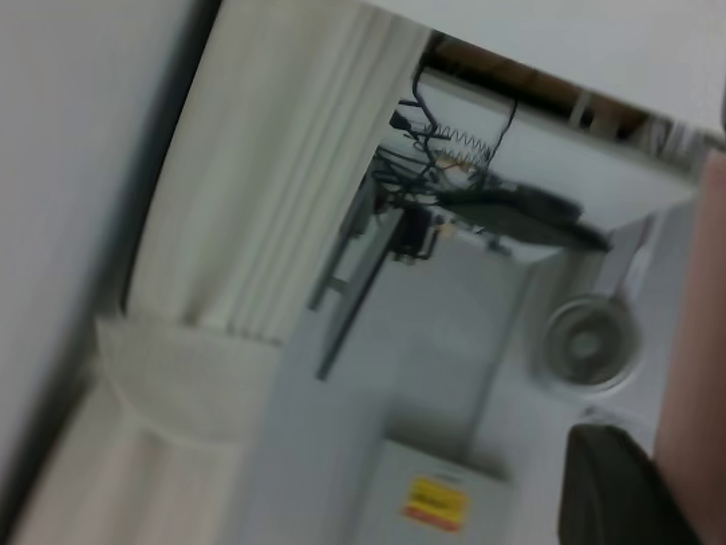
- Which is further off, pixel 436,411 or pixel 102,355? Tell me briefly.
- Pixel 436,411 lies farther out.
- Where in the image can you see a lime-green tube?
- I can't see the lime-green tube here.
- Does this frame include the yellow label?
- yes
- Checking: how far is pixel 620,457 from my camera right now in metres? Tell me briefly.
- That's 0.11 m.
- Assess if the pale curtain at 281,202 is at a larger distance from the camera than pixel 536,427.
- no
